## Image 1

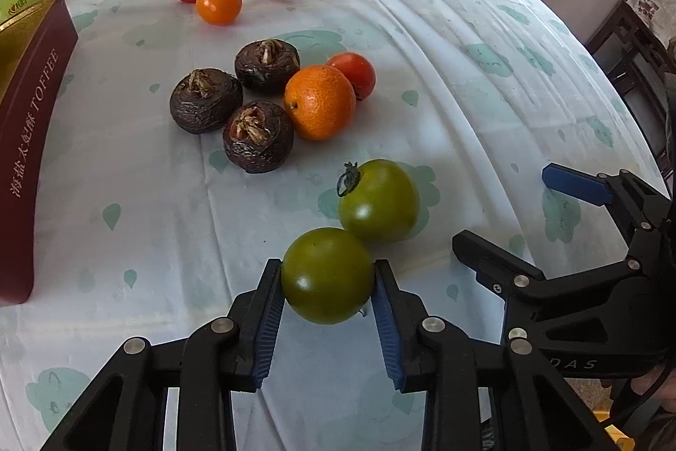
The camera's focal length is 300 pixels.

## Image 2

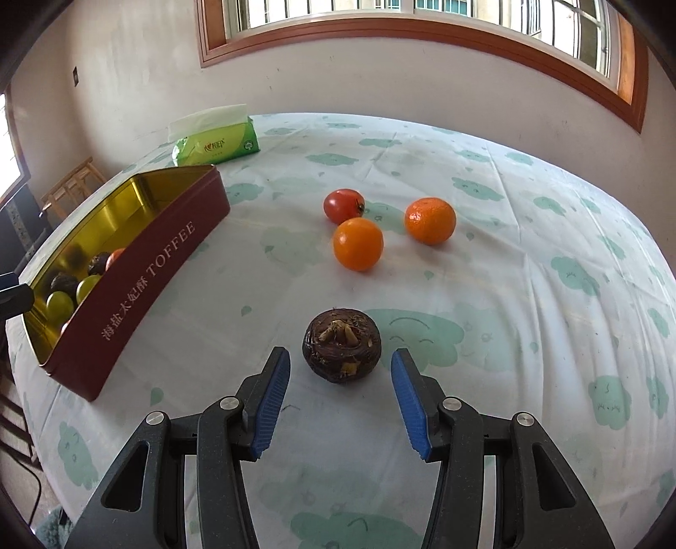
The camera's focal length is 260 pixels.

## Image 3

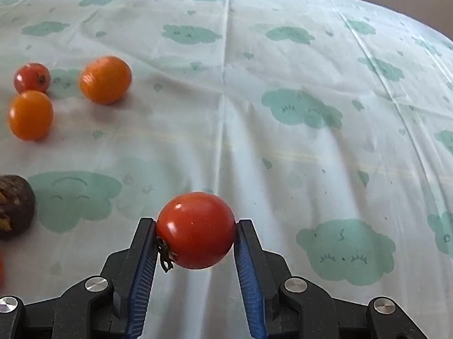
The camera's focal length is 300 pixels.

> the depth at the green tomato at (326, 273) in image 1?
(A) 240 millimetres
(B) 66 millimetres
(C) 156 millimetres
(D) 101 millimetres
D
